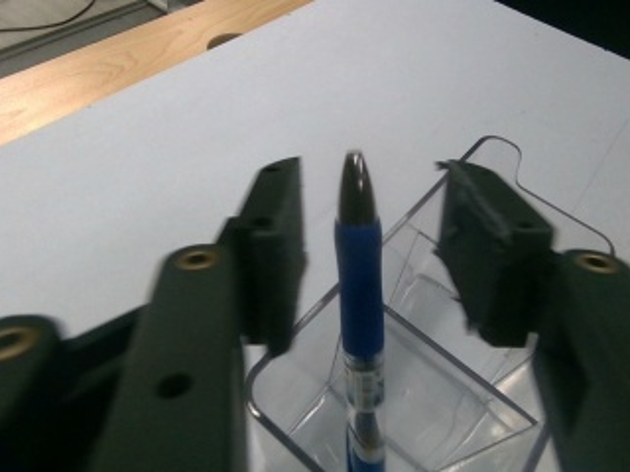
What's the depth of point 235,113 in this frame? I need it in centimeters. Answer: Approximately 31.1 cm.
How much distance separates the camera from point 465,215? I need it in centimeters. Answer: Approximately 9.6 cm.
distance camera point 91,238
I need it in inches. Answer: Approximately 9.5 in.
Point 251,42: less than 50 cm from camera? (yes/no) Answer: Yes.
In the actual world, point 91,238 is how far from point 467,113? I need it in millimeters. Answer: Approximately 275 mm.
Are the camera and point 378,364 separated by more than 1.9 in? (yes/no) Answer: Yes.
